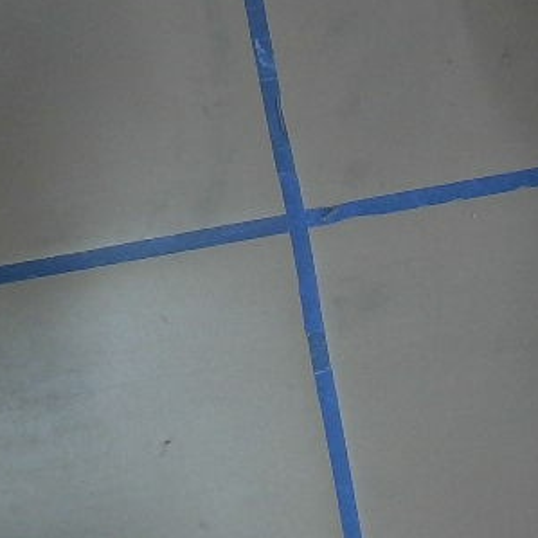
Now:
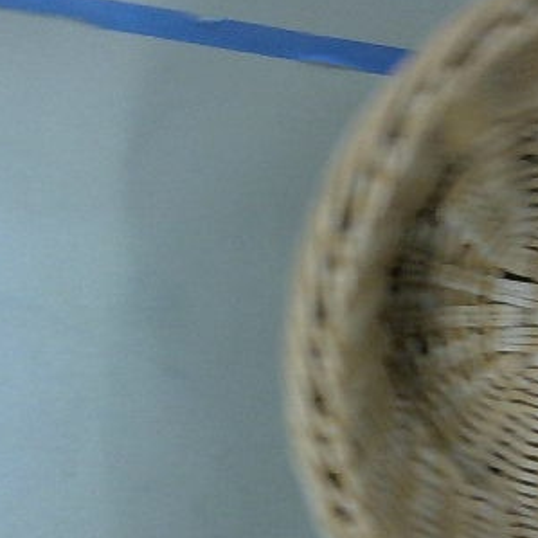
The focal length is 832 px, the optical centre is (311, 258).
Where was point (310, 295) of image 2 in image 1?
out of view
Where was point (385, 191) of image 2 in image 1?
out of view
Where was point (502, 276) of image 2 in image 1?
out of view
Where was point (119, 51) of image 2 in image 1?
out of view
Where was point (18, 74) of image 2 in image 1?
out of view
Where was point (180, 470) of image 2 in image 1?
[526, 33]
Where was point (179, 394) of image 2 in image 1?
out of view
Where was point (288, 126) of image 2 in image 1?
out of view
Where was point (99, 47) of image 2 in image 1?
out of view
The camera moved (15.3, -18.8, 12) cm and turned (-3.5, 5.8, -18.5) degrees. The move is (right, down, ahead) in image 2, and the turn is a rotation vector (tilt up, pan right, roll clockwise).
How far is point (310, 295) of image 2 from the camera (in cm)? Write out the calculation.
In image 1: out of view, so can't triangulate
Estimated depth ≈ 23.5 cm
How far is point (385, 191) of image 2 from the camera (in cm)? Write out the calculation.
In image 1: out of view, so can't triangulate
Estimated depth ≈ 23.2 cm
